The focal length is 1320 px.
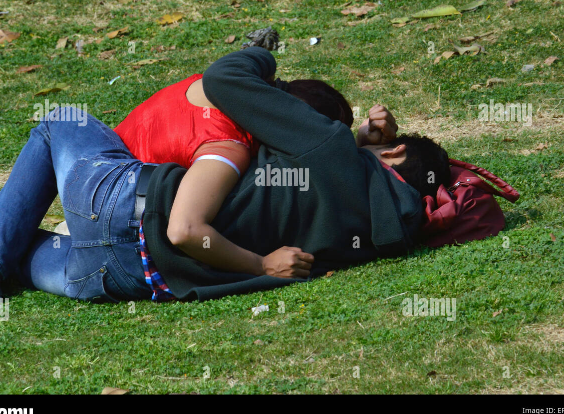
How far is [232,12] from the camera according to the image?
1799cm

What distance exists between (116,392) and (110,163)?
2.18 meters

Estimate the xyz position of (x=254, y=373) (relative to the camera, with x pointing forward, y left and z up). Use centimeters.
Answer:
(610, 13, -77)

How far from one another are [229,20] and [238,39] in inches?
41.3

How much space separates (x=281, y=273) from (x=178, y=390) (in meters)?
1.99

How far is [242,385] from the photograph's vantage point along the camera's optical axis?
5.84 m

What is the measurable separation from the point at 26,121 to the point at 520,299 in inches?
337

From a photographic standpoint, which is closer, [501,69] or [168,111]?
[168,111]

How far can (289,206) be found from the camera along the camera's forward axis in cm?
746

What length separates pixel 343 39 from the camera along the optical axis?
15.9 metres

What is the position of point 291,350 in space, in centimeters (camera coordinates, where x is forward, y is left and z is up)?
(645, -5, -70)

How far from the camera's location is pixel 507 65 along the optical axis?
1353cm

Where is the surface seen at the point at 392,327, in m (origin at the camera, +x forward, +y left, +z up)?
(6.58, -0.55, -0.60)

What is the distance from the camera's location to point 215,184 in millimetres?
7171

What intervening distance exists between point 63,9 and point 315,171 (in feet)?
40.7

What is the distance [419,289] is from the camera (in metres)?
7.18

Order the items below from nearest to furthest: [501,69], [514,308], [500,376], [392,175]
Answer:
[500,376] < [514,308] < [392,175] < [501,69]

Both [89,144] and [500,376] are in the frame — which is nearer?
[500,376]

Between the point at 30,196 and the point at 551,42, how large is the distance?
24.7 ft

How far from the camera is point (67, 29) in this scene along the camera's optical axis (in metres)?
18.0

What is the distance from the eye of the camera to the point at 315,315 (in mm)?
7034

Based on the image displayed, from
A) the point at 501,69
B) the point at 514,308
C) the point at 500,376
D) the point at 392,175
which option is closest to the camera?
the point at 500,376

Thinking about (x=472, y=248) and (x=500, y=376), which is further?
(x=472, y=248)
